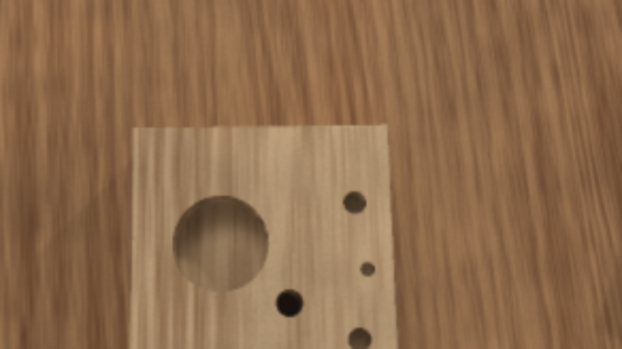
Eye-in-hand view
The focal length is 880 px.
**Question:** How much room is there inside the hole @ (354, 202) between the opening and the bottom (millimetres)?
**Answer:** 8 millimetres.

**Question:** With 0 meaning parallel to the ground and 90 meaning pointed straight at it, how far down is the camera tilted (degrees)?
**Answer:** 79 degrees.

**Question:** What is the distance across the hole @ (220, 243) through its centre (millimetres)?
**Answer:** 29 millimetres.

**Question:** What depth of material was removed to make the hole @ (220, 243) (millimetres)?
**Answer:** 13 millimetres.

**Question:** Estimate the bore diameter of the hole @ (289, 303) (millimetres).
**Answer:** 8 millimetres.

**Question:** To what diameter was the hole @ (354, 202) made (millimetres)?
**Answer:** 7 millimetres.

